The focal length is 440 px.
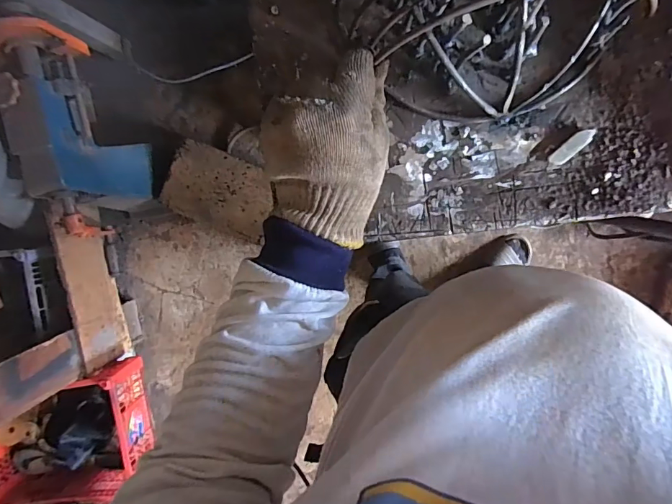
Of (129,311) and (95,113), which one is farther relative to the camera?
(129,311)

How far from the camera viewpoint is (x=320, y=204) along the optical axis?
0.991 ft

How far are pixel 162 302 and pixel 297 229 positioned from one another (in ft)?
3.847

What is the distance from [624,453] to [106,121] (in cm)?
115.3

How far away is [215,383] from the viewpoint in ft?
0.974

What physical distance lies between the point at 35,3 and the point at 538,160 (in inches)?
40.48

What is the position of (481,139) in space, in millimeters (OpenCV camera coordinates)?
(117, -92, 347)

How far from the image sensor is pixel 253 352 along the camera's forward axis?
0.971ft

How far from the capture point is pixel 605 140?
1.118 feet

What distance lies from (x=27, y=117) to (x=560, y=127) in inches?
37.49

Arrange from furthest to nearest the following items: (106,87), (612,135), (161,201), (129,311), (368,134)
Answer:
1. (129,311)
2. (161,201)
3. (106,87)
4. (612,135)
5. (368,134)

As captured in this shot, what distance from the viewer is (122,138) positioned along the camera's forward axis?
42.86 inches

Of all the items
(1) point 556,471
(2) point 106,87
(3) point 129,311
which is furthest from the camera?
(3) point 129,311

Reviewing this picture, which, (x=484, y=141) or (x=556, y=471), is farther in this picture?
(x=484, y=141)

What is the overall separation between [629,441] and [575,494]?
42 mm

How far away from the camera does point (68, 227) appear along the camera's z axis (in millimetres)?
952

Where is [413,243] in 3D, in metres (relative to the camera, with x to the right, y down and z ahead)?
(0.222, -0.028, 1.256)

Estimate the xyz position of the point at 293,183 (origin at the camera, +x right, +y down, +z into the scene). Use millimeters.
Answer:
(-30, -48, 303)

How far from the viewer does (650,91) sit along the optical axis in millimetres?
335

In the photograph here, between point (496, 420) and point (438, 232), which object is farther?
point (438, 232)

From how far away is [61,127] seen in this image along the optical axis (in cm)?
90.3

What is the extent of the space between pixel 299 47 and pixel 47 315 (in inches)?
42.23

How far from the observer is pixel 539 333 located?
0.267m
